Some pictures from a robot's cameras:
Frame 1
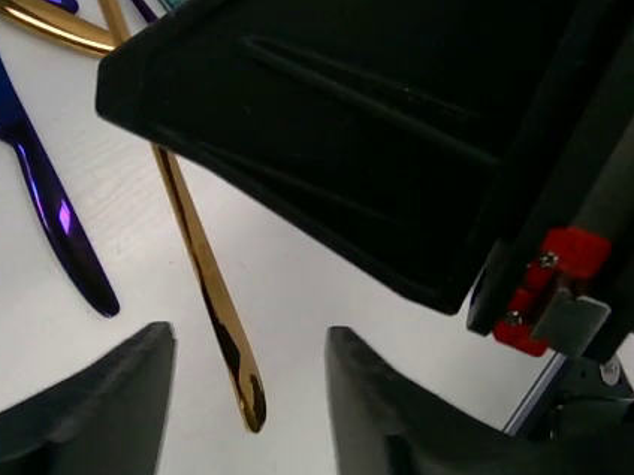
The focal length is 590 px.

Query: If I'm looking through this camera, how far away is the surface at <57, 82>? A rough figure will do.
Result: 29 cm
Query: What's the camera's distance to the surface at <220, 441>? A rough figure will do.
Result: 30 cm
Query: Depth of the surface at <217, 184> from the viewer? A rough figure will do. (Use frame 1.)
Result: 33 cm
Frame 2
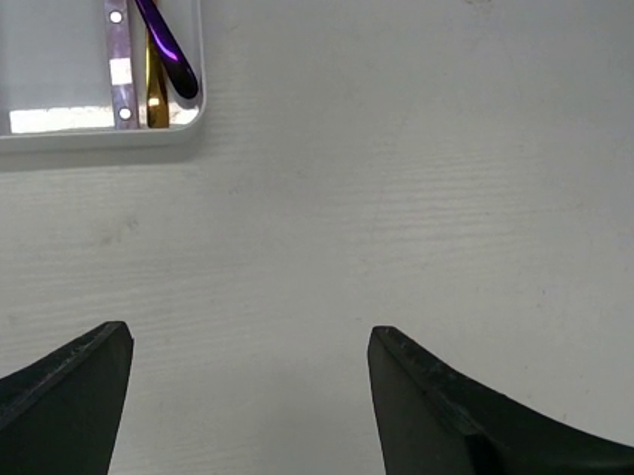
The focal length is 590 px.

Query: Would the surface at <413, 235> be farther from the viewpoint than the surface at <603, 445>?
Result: yep
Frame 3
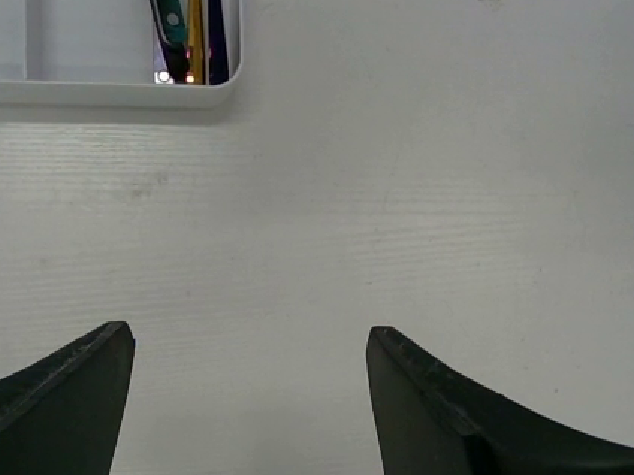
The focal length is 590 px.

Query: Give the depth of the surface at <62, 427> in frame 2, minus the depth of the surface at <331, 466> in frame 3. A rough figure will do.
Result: -22 cm
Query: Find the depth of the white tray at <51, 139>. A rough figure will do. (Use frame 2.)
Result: 27 cm
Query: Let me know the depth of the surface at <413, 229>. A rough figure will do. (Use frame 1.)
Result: 9 cm
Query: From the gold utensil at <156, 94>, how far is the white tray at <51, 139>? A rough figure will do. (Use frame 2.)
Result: 5 cm
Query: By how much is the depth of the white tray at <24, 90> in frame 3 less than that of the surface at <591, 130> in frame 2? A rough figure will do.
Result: 7 cm
